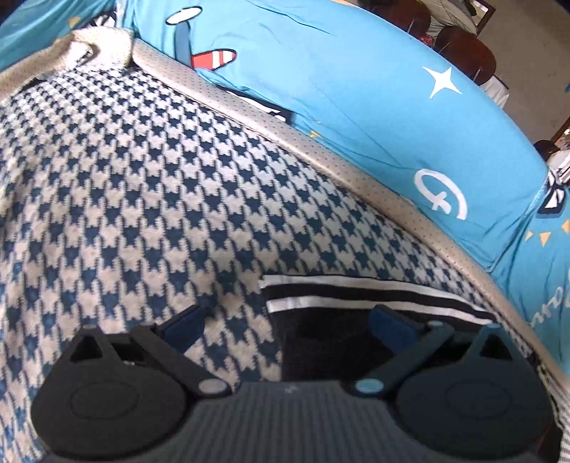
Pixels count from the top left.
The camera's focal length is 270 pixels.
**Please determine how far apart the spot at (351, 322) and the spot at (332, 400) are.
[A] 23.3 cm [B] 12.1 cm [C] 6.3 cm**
[B] 12.1 cm

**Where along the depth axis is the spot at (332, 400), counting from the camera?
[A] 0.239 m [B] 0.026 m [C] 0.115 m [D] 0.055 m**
[D] 0.055 m

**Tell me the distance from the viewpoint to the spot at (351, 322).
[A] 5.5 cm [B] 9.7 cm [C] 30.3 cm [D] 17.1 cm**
[D] 17.1 cm

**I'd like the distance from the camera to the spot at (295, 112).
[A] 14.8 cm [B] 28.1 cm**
[B] 28.1 cm

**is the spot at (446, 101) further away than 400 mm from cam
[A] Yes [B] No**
[B] No

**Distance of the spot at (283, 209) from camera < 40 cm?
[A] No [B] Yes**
[B] Yes

